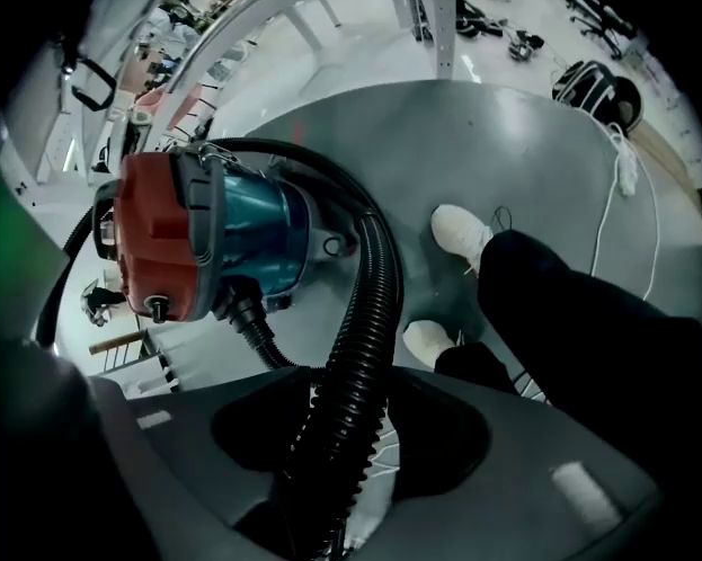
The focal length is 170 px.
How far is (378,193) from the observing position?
0.409m

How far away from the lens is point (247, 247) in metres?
0.249

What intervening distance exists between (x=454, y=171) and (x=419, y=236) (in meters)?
0.184

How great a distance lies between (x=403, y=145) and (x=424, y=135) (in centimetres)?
6.1

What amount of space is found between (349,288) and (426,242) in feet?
0.768

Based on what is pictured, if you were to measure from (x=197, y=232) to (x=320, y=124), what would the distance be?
523 millimetres

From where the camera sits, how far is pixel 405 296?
423 mm

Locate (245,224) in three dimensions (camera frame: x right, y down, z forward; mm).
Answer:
(-166, -88, 236)

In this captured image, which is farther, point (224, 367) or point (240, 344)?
point (224, 367)

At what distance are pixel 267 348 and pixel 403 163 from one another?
1.645 feet

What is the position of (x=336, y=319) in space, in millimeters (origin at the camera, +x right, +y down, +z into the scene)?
(-44, 116, 500)

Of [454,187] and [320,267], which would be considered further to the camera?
[320,267]

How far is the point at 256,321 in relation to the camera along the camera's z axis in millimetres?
248

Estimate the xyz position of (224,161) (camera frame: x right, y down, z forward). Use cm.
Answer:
(-18.3, -17.4, 18.5)

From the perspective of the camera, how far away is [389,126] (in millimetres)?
365

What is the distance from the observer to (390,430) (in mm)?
483

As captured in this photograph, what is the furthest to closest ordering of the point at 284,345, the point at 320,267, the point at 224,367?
the point at 224,367, the point at 284,345, the point at 320,267

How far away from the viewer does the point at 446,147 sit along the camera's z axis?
329 mm

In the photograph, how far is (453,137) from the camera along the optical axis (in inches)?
12.53

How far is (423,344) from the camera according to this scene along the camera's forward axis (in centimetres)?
38.4

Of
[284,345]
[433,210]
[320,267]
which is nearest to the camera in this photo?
[433,210]

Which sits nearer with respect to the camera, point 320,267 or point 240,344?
point 320,267

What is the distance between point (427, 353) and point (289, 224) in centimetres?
42.2
